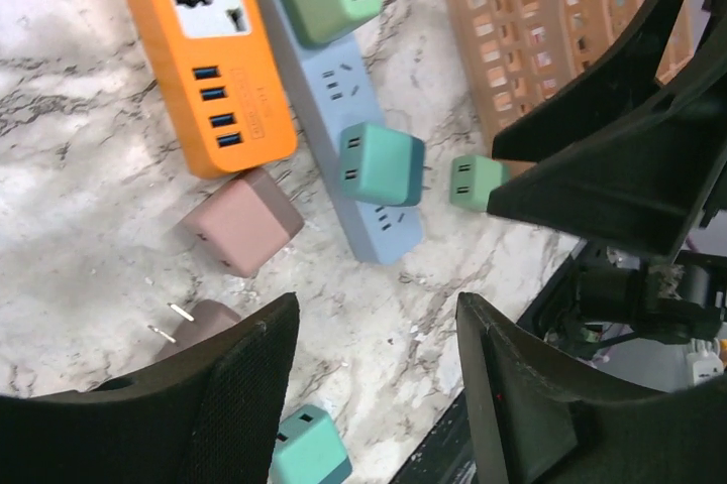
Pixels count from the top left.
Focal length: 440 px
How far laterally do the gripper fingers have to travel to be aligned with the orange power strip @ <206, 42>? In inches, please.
left by 3.1 inches
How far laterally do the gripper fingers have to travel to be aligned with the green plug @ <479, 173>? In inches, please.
right by 2.9 inches
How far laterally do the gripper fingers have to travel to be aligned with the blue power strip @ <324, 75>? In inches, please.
left by 1.3 inches
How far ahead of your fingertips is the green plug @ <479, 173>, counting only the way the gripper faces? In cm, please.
18.6 centimetres
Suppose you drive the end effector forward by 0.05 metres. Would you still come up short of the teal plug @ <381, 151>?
yes
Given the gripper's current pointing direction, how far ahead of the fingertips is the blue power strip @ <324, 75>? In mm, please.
151 millimetres
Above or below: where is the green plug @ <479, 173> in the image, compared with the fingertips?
above
